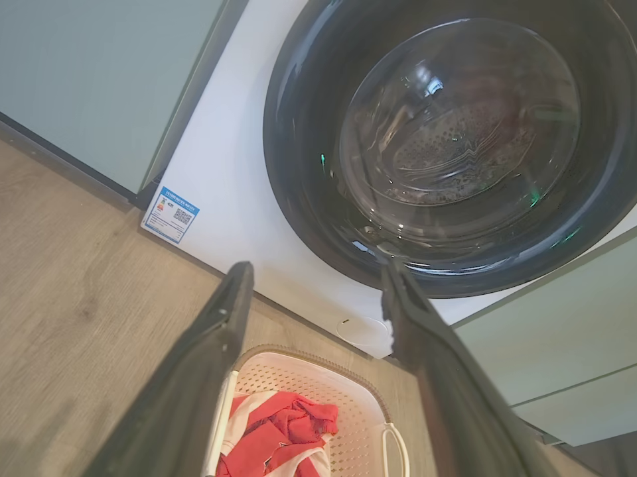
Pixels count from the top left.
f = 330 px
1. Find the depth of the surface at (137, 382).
About 485 millimetres
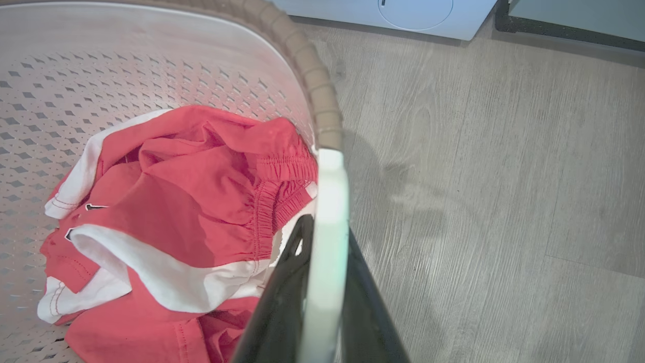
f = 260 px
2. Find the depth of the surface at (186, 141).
About 177 millimetres
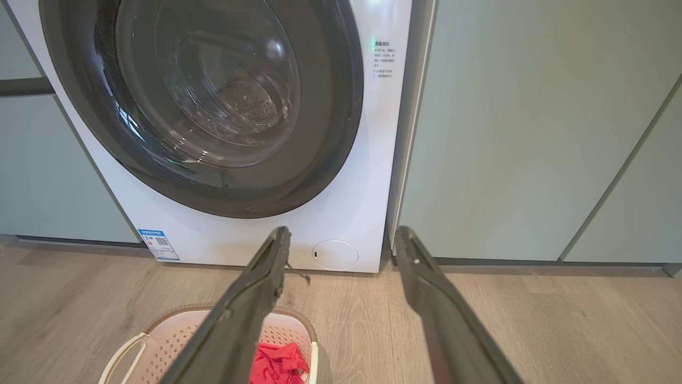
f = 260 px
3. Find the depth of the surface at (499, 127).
About 452 millimetres
